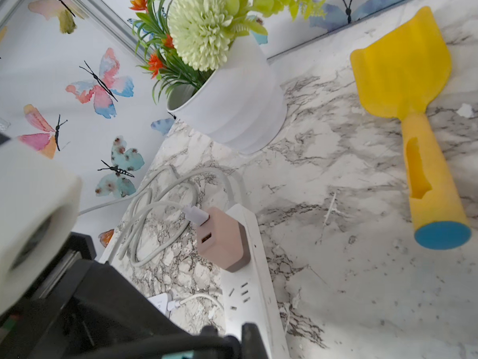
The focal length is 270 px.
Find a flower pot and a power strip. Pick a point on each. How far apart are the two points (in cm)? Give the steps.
Flower pot: pixel (237, 107), depth ≈ 29.3 cm
Power strip: pixel (250, 303), depth ≈ 22.0 cm
Gap in the image plane ≈ 17.1 cm
Depth gap = 29.3 − 22.0 = 7.3 cm
Total distance = √(gap in the image plane² + depth gap²) = √(17.1² + 7.3²) = 18.6 cm
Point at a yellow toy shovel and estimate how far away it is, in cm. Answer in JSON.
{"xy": [403, 68], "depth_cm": 23.6}
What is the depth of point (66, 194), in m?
0.065
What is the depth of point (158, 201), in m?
0.495
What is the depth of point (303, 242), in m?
0.241
